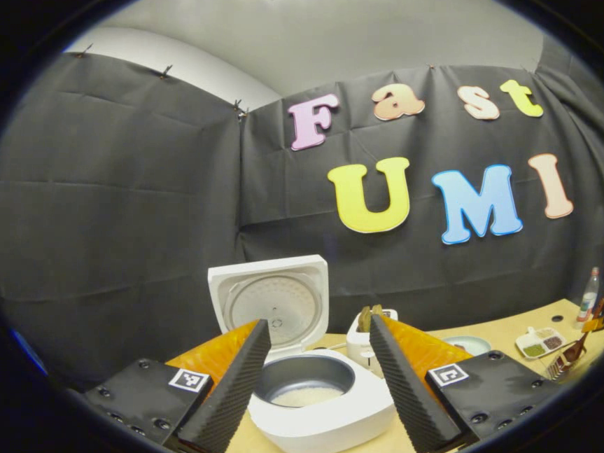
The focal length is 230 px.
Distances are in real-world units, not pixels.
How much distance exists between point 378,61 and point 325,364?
2.89 meters

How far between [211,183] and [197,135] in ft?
1.06

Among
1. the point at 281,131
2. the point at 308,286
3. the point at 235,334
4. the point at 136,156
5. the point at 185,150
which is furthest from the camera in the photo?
the point at 281,131

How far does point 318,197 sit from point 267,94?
7.982 feet

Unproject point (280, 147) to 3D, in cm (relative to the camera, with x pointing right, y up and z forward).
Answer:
(-12.3, 49.2, 115.3)

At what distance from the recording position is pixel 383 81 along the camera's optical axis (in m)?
0.88

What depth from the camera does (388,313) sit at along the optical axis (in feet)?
2.08

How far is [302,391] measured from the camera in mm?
406

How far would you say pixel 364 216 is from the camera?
0.89 meters

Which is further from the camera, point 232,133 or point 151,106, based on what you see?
point 232,133

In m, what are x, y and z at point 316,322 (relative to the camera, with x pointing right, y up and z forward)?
(0.034, -0.268, 0.503)

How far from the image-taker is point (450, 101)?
2.300 feet

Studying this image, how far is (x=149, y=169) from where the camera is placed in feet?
2.52

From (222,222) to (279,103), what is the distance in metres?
0.91

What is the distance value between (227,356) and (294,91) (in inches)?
131.56

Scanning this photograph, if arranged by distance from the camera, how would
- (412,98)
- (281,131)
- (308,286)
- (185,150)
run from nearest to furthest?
(308,286)
(412,98)
(185,150)
(281,131)

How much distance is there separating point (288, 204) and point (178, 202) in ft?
1.72

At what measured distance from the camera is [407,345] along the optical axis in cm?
9.4

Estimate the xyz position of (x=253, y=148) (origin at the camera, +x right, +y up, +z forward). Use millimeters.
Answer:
(-297, 536, 1256)

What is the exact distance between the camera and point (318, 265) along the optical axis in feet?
1.56

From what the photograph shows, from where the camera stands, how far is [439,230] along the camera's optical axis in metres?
0.75

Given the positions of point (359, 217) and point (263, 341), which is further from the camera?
point (359, 217)

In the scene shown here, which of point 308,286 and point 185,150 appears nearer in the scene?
point 308,286
